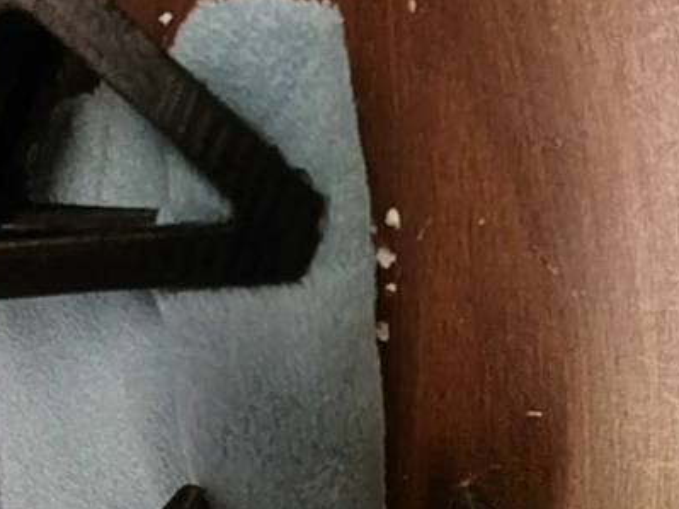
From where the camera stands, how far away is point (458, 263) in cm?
11.2

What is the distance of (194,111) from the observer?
0.09 meters

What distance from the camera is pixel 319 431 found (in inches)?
4.21

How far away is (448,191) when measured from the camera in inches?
4.40

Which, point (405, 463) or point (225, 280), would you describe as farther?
point (405, 463)

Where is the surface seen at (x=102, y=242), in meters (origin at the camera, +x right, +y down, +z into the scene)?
(-0.037, -0.002, 0.085)

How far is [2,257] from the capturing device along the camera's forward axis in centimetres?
7.7

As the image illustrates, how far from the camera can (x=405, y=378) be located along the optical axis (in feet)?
0.38

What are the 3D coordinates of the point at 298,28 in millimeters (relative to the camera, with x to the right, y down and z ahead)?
(-8, -43, 102)

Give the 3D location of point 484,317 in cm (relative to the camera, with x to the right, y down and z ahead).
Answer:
(2.9, 1.3, 11.1)

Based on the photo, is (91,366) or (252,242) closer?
(252,242)

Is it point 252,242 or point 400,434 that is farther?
point 400,434

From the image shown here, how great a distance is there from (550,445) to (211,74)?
0.10m

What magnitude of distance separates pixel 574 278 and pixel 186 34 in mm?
89

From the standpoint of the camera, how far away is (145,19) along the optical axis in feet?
0.43

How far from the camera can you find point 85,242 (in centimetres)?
8.3

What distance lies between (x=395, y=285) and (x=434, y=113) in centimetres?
3.6

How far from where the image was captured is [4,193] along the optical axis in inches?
3.86

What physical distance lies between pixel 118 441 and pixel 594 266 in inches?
4.47

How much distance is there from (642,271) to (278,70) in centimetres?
8.0

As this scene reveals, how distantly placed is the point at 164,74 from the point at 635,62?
0.09 metres
